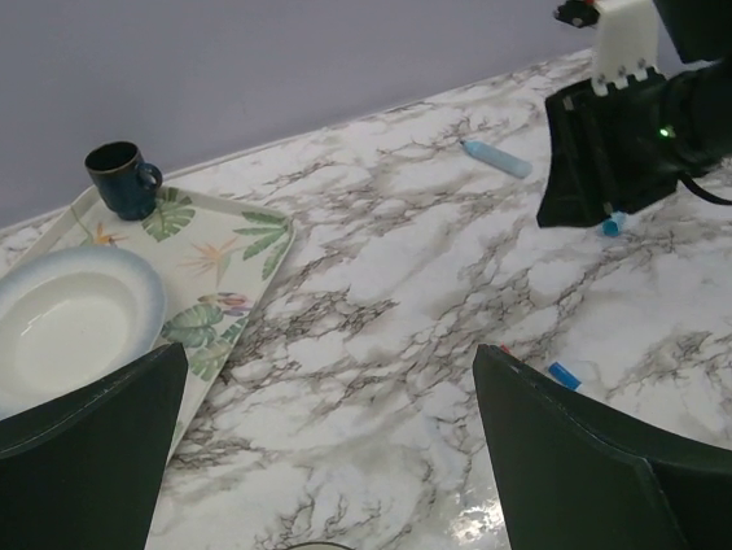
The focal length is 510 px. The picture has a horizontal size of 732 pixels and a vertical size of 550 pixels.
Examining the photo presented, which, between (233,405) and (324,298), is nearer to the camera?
(233,405)

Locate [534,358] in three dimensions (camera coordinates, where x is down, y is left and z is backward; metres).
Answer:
(0.081, -0.163, -0.492)

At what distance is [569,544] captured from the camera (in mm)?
85

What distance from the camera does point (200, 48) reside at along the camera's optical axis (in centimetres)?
61.7

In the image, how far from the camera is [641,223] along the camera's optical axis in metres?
0.599

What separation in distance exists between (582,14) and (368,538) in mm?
412

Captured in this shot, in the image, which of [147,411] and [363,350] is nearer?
[147,411]

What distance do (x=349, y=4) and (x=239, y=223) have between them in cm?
31.3

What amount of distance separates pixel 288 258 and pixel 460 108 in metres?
0.369

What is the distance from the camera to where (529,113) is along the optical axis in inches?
29.48

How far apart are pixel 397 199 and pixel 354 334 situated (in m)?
0.207

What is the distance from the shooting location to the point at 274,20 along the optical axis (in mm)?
630

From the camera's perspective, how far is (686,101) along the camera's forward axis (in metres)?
0.306

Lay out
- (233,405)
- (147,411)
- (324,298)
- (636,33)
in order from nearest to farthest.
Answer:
(147,411)
(636,33)
(233,405)
(324,298)

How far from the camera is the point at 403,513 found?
16.00 inches

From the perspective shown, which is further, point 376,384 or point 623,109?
point 376,384

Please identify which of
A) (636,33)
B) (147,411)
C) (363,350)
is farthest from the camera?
(363,350)

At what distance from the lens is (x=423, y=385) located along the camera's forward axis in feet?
1.571

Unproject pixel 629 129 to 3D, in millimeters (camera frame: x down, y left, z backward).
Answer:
(-96, -173, -340)

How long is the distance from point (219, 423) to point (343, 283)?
198 millimetres

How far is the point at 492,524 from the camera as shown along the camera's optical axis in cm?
39.8

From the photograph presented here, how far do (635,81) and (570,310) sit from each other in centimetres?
24.2

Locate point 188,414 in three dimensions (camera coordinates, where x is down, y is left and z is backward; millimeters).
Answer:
(130, 166, -463)
